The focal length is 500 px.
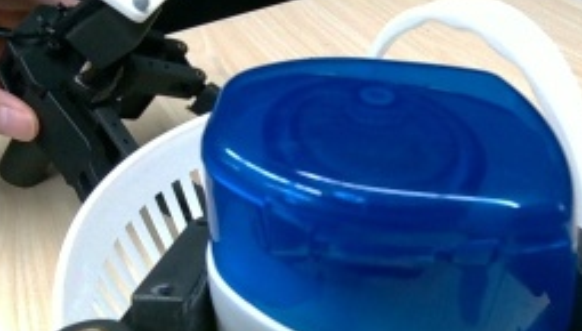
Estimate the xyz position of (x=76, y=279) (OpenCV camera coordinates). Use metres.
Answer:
(-0.063, 0.034, 0.148)

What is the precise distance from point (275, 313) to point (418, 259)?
2.1 cm

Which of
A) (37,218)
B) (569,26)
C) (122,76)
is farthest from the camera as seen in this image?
(569,26)

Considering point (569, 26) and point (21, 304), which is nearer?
point (21, 304)

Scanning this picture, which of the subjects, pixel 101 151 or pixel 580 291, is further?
pixel 101 151

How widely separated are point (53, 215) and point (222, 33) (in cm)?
22.7

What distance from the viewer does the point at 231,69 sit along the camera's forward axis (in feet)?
1.34

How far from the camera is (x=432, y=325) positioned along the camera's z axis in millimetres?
62

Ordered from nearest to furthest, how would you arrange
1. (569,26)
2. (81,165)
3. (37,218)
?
(81,165) → (37,218) → (569,26)

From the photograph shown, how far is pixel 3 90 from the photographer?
247mm

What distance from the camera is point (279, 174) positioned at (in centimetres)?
6.2

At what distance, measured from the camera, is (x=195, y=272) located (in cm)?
7.8

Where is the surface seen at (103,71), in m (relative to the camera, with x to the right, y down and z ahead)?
(-0.089, -0.044, 0.250)

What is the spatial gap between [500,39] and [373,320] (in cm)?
7.5

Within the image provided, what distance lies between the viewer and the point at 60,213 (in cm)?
30.3

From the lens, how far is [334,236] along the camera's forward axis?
59mm

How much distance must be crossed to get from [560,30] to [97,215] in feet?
1.37

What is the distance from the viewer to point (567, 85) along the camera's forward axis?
0.10 m

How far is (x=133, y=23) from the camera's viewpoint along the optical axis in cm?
22.8

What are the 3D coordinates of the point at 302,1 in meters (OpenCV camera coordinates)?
(0.013, -0.160, 0.500)

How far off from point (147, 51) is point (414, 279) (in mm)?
260

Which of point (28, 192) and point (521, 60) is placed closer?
point (521, 60)
